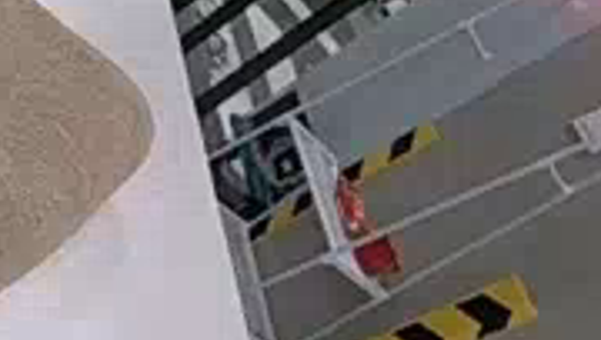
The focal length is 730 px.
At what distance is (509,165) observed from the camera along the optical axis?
7.298 feet

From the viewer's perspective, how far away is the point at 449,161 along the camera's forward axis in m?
2.331

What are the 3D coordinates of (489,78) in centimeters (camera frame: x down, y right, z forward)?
(-27.2, 55.3, 241.3)

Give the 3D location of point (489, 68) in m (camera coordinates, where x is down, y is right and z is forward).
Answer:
(-0.304, 0.555, 2.424)

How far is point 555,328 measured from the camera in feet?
7.029

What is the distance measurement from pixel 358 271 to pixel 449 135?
0.612 meters

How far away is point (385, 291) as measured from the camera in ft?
6.946

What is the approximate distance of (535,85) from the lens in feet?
7.618

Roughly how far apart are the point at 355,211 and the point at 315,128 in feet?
1.928

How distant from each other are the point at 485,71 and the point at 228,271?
2080 mm

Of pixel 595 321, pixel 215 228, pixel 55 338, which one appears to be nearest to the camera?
pixel 55 338

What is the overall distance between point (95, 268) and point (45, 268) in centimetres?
3.7

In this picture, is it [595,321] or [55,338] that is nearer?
[55,338]

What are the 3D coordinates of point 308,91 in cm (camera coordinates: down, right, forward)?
(-28.3, 1.6, 276.3)

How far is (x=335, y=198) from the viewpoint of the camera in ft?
7.108

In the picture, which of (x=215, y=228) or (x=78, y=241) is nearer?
(x=78, y=241)

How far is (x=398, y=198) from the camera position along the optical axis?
7.737ft

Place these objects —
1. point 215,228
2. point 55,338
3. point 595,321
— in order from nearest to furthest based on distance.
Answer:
point 55,338, point 215,228, point 595,321

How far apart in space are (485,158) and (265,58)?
2.319 feet

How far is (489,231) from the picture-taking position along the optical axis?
2.146 m

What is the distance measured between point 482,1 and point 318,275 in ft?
3.439

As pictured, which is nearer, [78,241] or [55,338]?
[55,338]

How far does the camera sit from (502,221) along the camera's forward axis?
2.142m
